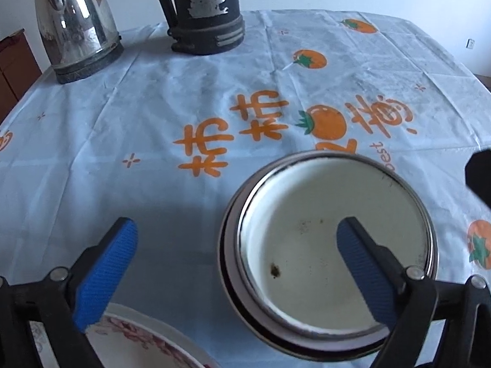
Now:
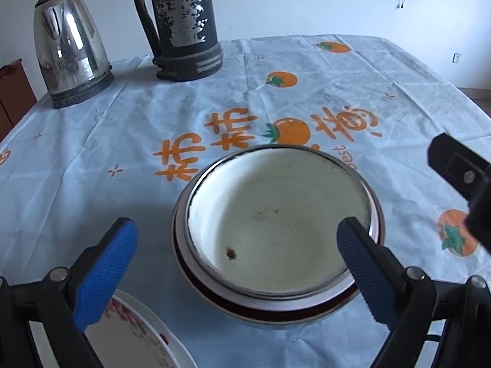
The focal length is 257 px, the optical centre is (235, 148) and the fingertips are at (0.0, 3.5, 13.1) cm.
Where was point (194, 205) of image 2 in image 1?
[247, 219]
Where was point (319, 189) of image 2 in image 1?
[372, 205]
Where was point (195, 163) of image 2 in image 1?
[224, 155]
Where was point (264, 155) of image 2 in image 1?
[319, 166]
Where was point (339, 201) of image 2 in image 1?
[391, 218]
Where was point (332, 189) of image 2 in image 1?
[386, 205]
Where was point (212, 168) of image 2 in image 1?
[264, 180]
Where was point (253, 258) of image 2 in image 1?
[298, 276]
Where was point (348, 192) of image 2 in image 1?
[403, 211]
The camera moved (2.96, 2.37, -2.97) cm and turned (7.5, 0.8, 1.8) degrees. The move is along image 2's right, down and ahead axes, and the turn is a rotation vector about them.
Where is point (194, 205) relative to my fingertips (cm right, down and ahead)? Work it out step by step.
Match in image 1: (247, 219)
Lens distortion: small
Corrected for the turn = (247, 219) rotated by (-7.5, -0.8, -1.8) degrees = (247, 256)
Parallax in x = 247 − 194 = 53 px
Pixels from centre = 247 − 235 = 12 px
Depth = (focal length × move right − pixels from centre × move ahead) / parallax = (257 × 2.96 − 12 × (-2.97)) / 53 = (760.72 − (-35.64)) / 53 = 796.36 / 53 = 15.0 cm
Right of the camera = (x − centre x) × depth / focal length = (194 − 235) × 15.0 / 257 = -2.4 cm
Down from the camera = (y − centre y) × depth / focal length = (205 − 148) × 15.0 / 257 = 3.3 cm
From the fingertips = (right, down, depth) − fingertips = (-2.4, 3.3, 15.0) − (0.0, 3.5, 13.1) = (-2.4, -0.2, 1.9) cm
Is that point where the fingertips would close? no
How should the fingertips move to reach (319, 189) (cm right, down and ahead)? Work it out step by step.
Match in image 1: (372, 205)
Lens distortion: too large to triangulate
Depth by eye ≈ 17.3 cm
Right of the camera ≈ 5.9 cm
Down from the camera ≈ 2.9 cm
From the fingertips = (right, down, depth) − fingertips = (5.9, 2.9, 17.3) − (0.0, 3.5, 13.1) = (5.9, -0.6, 4.2) cm
Is that point where the fingertips would close? no
